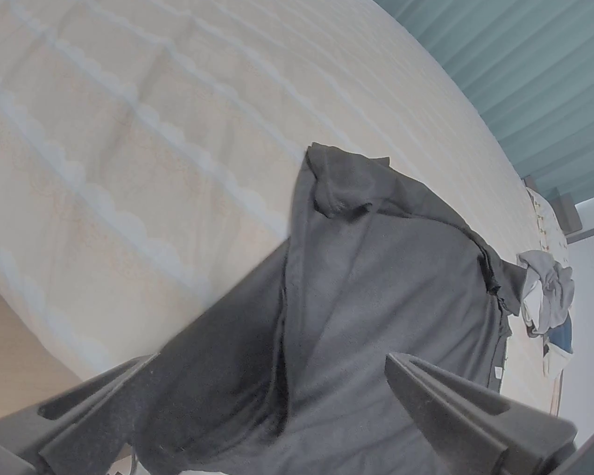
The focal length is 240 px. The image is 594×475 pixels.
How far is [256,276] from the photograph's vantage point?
0.542ft

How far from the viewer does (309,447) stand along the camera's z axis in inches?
5.68

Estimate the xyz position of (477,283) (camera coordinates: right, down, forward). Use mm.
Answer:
(294, 73, 342)

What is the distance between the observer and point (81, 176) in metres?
0.12

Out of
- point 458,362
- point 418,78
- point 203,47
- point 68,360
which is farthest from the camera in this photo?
point 418,78

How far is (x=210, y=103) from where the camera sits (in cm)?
19.2

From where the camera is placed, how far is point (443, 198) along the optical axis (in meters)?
0.36

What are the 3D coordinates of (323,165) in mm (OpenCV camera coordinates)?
(24, -62, 205)

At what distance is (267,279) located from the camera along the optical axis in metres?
0.17

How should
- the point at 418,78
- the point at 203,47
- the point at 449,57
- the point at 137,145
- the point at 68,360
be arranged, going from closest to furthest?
the point at 68,360 < the point at 137,145 < the point at 203,47 < the point at 418,78 < the point at 449,57

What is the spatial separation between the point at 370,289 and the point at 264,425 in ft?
0.46

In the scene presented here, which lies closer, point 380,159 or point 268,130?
point 268,130

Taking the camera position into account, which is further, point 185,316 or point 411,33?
point 411,33

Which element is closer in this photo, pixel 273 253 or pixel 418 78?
pixel 273 253

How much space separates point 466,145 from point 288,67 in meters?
0.55

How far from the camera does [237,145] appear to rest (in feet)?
0.63

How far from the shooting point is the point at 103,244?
4.80 inches

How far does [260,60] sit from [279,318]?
27.6 centimetres

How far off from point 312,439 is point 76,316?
18.0cm

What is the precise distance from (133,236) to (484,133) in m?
1.22

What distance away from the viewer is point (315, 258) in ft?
0.63

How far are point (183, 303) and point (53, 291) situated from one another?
3.29 inches

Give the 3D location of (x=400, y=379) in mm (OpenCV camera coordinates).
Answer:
(39, 52, 78)
